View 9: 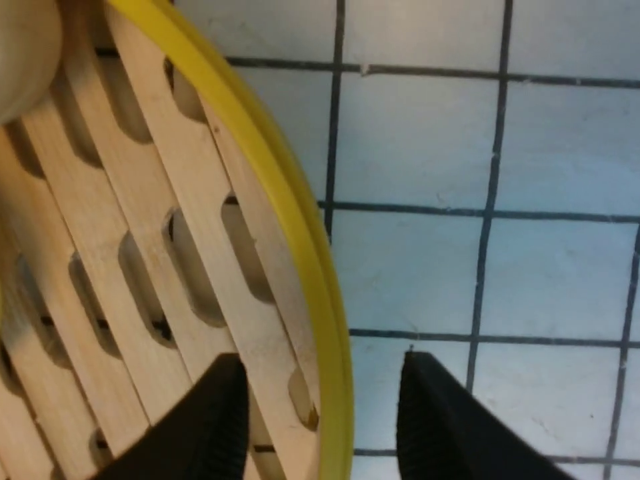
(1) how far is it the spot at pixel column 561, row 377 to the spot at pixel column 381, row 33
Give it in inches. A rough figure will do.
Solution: ~5 inches
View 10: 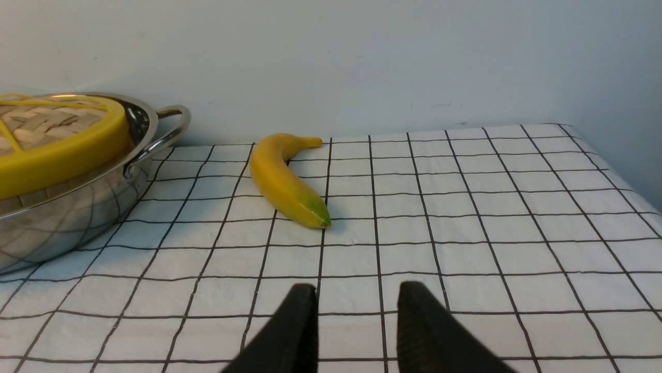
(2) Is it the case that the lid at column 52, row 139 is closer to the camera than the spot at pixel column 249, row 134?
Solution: Yes
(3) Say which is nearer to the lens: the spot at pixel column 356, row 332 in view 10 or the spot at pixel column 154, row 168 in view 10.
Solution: The spot at pixel column 356, row 332 in view 10
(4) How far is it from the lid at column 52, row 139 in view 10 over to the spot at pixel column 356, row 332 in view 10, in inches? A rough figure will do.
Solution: ~11 inches
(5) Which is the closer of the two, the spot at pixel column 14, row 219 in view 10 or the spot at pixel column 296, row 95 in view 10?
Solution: The spot at pixel column 14, row 219 in view 10
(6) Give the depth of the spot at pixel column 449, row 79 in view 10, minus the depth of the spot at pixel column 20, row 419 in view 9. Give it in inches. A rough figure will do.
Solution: 15 inches
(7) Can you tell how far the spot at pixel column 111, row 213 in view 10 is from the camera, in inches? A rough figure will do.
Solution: ~17 inches
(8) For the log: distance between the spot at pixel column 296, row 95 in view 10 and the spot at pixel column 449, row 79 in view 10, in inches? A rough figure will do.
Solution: ~7 inches
